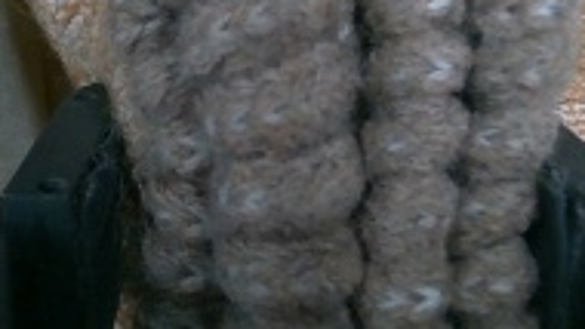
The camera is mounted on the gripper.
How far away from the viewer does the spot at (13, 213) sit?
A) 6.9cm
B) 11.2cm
A) 6.9cm

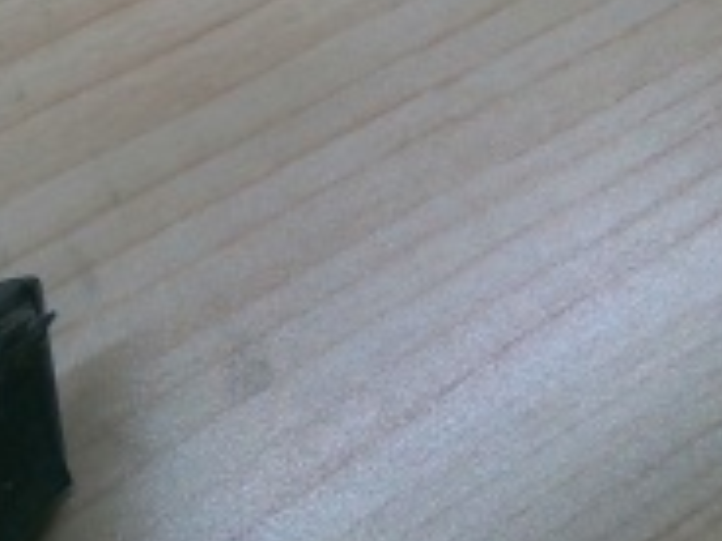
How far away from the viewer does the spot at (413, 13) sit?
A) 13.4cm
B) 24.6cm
A) 13.4cm

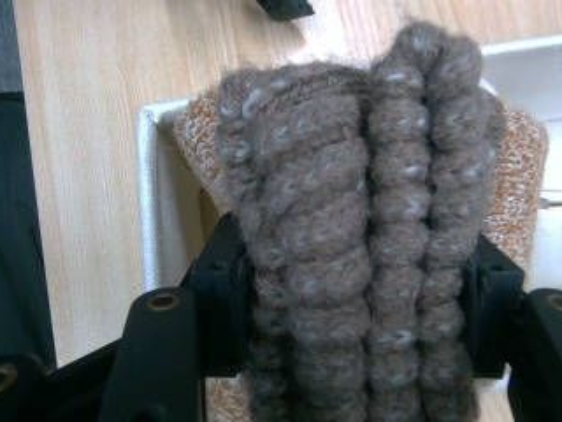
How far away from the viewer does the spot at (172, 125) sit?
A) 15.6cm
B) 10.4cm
B) 10.4cm

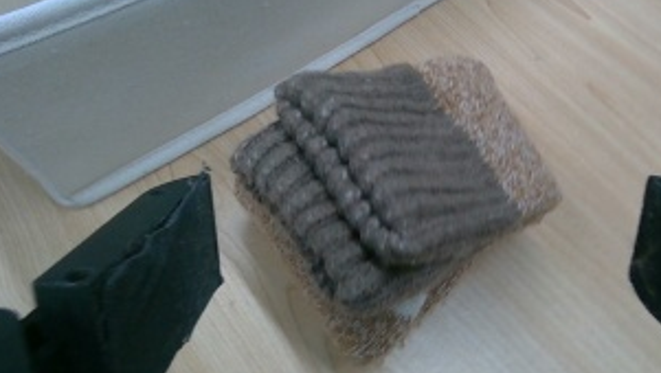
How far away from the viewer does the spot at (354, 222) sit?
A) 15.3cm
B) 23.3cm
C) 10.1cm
A) 15.3cm

